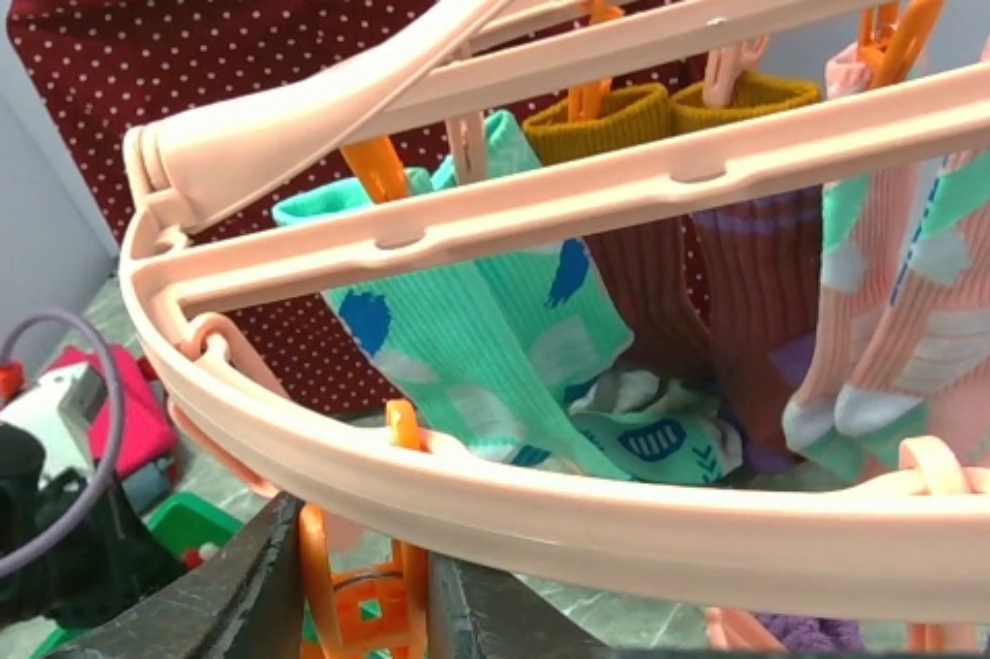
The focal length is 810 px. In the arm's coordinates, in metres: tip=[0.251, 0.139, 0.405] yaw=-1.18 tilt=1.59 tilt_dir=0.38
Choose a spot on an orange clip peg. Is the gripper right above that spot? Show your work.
Orange clip peg: pixel (393, 583)
Where the gripper would land: (365, 514)
Offset right in the image ≈ 0.005 m
Offset up in the image ≈ -0.015 m
Image right, in the arm's axes = (cos(yaw), sin(yaw)) = (cos(-1.18), sin(-1.18)) = (0.381, -0.925)
Image up, in the arm's axes = (-sin(yaw), cos(yaw)) = (0.925, 0.381)
Move = offset right × image right + offset up × image up = 0.005 × (0.381, -0.925) + (-0.015) × (0.925, 0.381) = (-0.012, -0.010) m
New position = tip + move = (0.251, 0.139) + (-0.012, -0.010) = (0.239, 0.129) m
Distance to move = √((-0.012)² + (-0.010)²) = 0.016 m
Lined up (within 0.02 m)? 0.016 < 0.02, so yes
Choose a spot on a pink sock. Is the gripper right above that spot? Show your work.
Pink sock: pixel (867, 209)
Where the gripper would land: (365, 514)
Offset right in the image ≈ 0.180 m
Offset up in the image ≈ 0.232 m
Image right, in the arm's axes = (cos(yaw), sin(yaw)) = (cos(-1.18), sin(-1.18)) = (0.381, -0.925)
Image up, in the arm's axes = (-sin(yaw), cos(yaw)) = (0.925, 0.381)
Move = offset right × image right + offset up × image up = 0.180 × (0.381, -0.925) + 0.232 × (0.925, 0.381) = (0.283, -0.078) m
New position = tip + move = (0.251, 0.139) + (0.283, -0.078) = (0.534, 0.061) m
Distance to move = √(0.283² + (-0.078)²) = 0.294 m
Lined up (within 0.02 m)? 0.294 ≥ 0.02, so no
